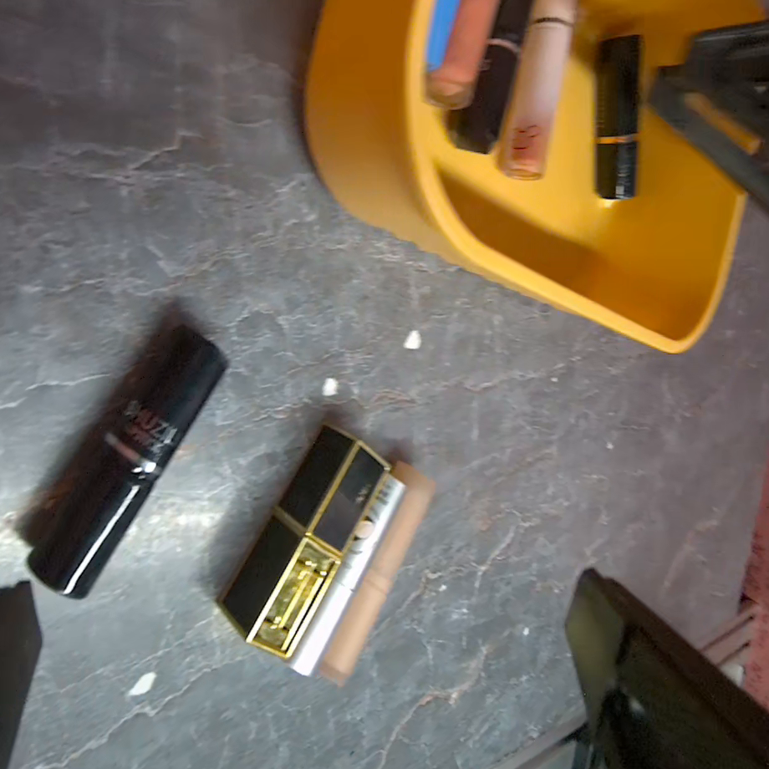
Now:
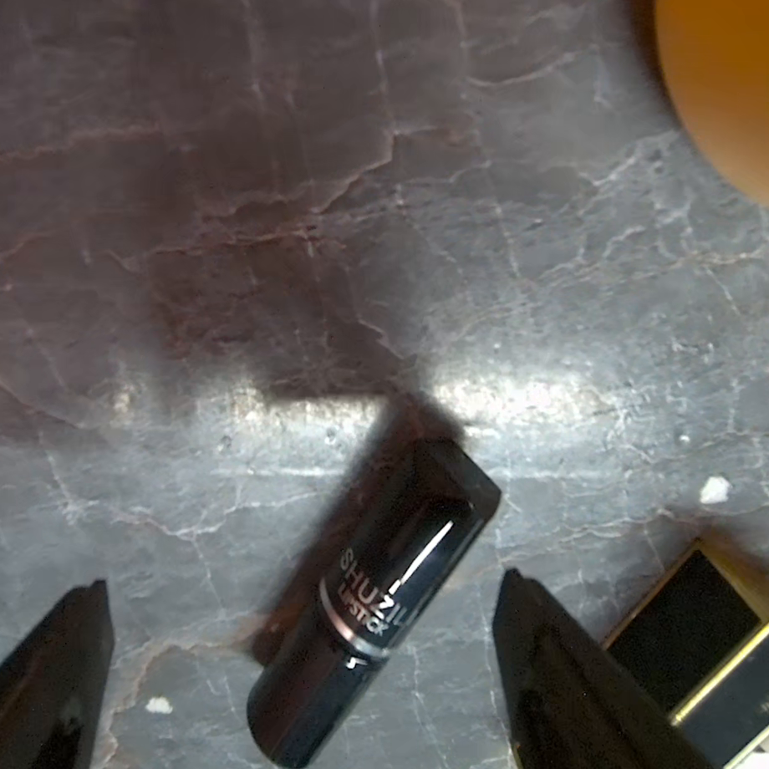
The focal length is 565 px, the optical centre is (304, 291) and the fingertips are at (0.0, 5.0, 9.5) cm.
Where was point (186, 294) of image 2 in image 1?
[32, 203]
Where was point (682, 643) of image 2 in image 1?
[320, 469]
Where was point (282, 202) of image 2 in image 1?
[111, 156]
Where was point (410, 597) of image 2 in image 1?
[178, 421]
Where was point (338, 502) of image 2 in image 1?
[116, 386]
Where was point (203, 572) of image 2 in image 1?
out of view
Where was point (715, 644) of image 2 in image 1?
[336, 463]
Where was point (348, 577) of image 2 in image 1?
[133, 417]
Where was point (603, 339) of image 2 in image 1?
[279, 282]
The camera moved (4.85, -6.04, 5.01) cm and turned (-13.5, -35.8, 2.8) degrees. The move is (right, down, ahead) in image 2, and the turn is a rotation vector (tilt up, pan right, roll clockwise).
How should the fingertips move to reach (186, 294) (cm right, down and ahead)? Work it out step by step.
In image 1: (32, 203)
Lens distortion: small
Without the rotation = (32, 203) rotated by (13.5, 35.8, -2.8) degrees = (394, 74)
Disparity in y = 74 - 294 = -220 px
Pixels from centre = 74 - 291 = -217 px
Depth = (focal length * move down - pixels from centre * move ahead) / disparity = (565 * (-6.04) - (-217) * 5.01) / (-220) = (-3412.6 - (-1087.17)) / (-220) = -2325.43 / (-220) = 10.6 cm
Right of the camera = (x - centre x) * depth / focal length = (186 - 304) * 10.6 / 565 = -2.2 cm
Down from the camera = (y - centre y) * depth / focal length = (294 - 291) * 10.6 / 565 = 0.1 cm
From the fingertips = (right, down, depth) - fingertips = (-2.2, 0.1, 10.6) - (0.0, 5.0, 9.5) = (-2.2, -4.9, 1.1) cm
Between the fingers? no
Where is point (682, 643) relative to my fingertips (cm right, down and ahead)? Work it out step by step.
In image 1: (320, 469)
Lens distortion: small
Without the rotation = (320, 469) rotated by (13.5, 35.8, -2.8) degrees = (734, 341)
Disparity in y = 341 - 643 = -302 px
Pixels from centre = 341 - 291 = 50 px
Depth = (focal length * move down - pixels from centre * move ahead) / disparity = (565 * (-6.04) - 50 * 5.01) / (-302) = (-3412.6 - 250.5) / (-302) = -3663.1 / (-302) = 12.1 cm
Right of the camera ~ 8.1 cm
Down from the camera ~ 7.1 cm
From the fingertips = (right, down, depth) - fingertips = (8.1, 7.1, 12.1) - (0.0, 5.0, 9.5) = (8.1, 2.1, 2.6) cm
Between the fingers? no
